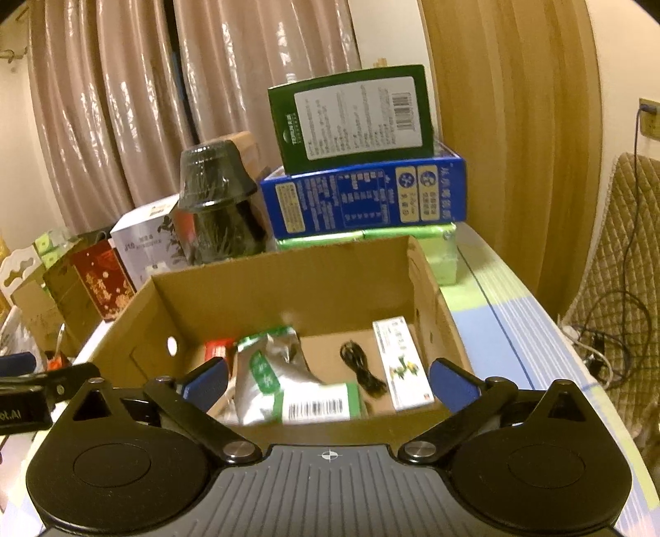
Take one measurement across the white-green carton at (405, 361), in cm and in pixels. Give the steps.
True size ≈ 4.0 cm
Endpoints: (383, 368), (420, 357)
Size in the image = √((420 − 383)² + (368 − 357)²) = 39 px
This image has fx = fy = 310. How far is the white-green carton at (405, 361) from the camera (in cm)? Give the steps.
Distance from the camera = focal length × true size / size in the image = 310 × 4.0 / 39 = 31.8 cm
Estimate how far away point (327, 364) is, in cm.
36.3
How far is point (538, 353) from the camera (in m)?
0.30
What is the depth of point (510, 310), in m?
0.38
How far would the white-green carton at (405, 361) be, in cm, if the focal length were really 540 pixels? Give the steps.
Distance from the camera = focal length × true size / size in the image = 540 × 4.0 / 39 = 55.4 cm
